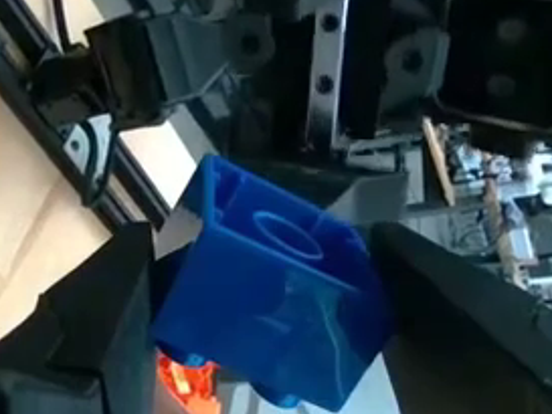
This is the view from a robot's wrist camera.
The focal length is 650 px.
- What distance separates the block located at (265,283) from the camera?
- About 9.3 cm from the camera.
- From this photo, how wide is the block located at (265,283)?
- It measures about 3.3 cm.
